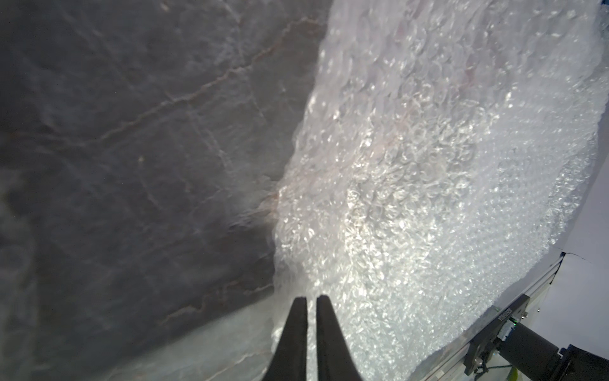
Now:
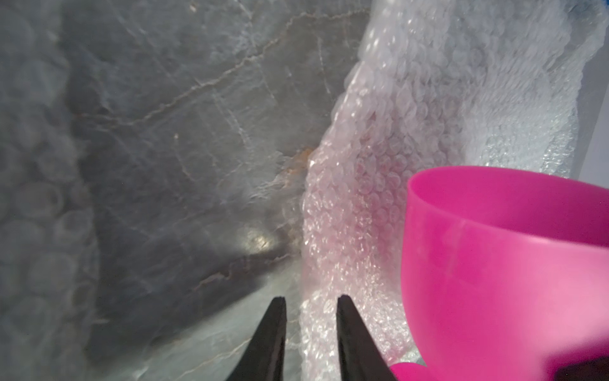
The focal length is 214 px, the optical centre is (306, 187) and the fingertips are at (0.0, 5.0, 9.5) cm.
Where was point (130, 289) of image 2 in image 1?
[83, 326]
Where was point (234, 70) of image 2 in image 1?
[215, 83]
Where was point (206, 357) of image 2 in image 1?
out of view
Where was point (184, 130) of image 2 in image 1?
[151, 152]
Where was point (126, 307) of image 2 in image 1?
[78, 345]
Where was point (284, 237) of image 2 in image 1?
[267, 267]
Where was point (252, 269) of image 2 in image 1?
[229, 300]
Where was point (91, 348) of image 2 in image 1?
out of view
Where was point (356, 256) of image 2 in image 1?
[344, 285]
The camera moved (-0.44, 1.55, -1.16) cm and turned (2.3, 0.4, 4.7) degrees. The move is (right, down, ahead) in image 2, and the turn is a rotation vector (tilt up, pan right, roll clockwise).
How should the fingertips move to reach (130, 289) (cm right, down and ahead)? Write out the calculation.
Same point in image 1: (83, 326)
Lens distortion: small
Without the rotation = (83, 326) rotated by (-2.3, -0.4, -4.7) degrees = (86, 358)
Parallax in y = 358 - 289 = 69 px
Pixels from centre = 358 - 187 = 171 px
Depth = (focal length × move down - pixels from centre × move ahead) / parallax = (214 × 1.55 - 171 × (-1.16)) / 69 = (331.7 - (-198.36)) / 69 = 530.06 / 69 = 7.7 cm
Right of the camera ≈ -6.3 cm
Down from the camera ≈ 3.4 cm
Offset = (right, down, depth) - fingertips = (-6.3, 3.4, 7.7) - (0.0, 5.0, 9.5) = (-6.3, -1.6, -1.8) cm
If I closed now, would that point be between the fingertips? no
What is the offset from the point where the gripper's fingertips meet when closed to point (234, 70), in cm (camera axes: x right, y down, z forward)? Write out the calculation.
Same point in image 1: (215, 83)
Lens distortion: small, but non-square pixels can throw off triangulation
Estimated depth ≈ 7.9 cm
Right of the camera ≈ -2.7 cm
Down from the camera ≈ -4.1 cm
Offset = (right, down, depth) - fingertips = (-2.7, -4.1, 7.9) - (0.0, 5.0, 9.5) = (-2.7, -9.1, -1.6) cm
If I closed now, would that point be between the fingertips? no
